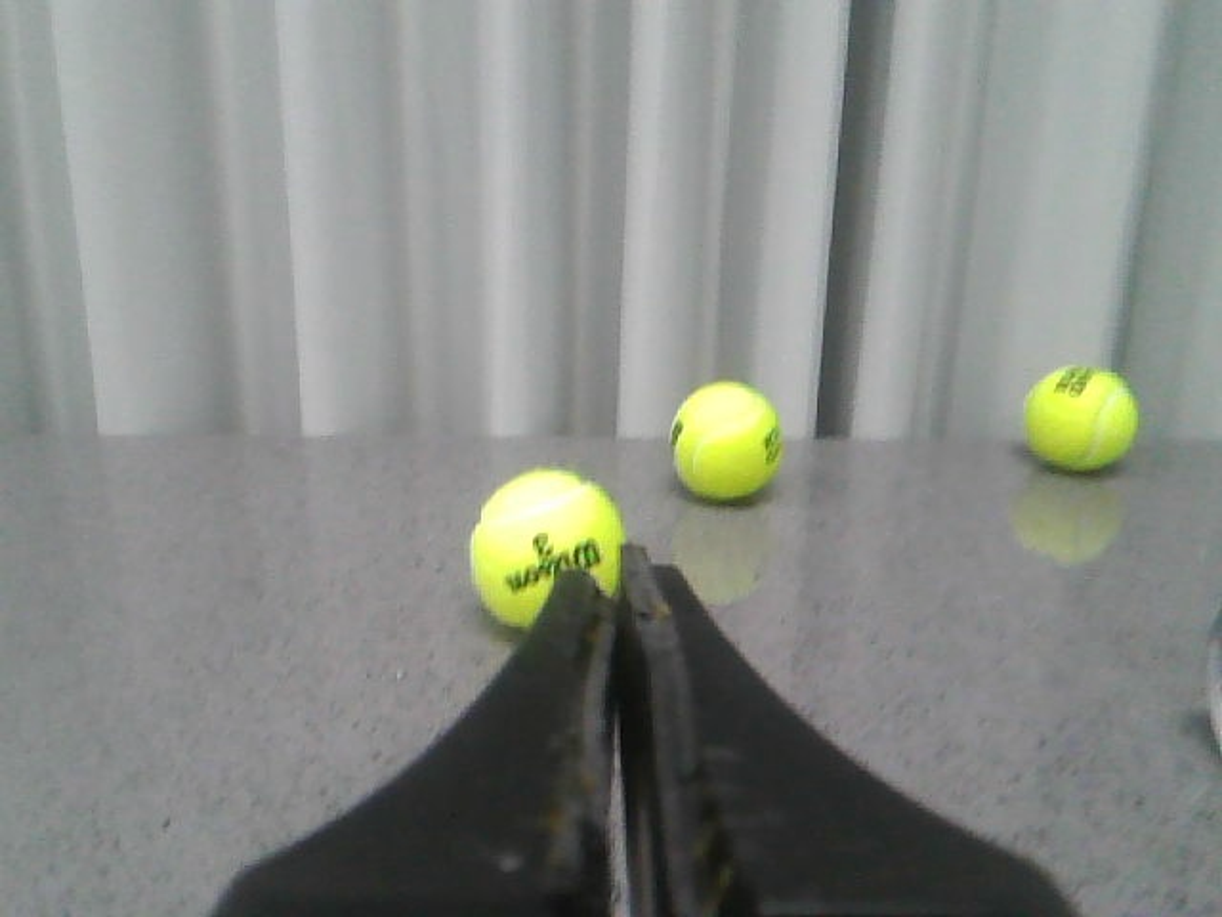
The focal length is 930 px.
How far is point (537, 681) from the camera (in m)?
0.086
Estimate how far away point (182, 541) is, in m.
0.504
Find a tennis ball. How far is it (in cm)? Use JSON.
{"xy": [548, 524], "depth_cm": 38.8}
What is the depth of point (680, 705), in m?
0.081
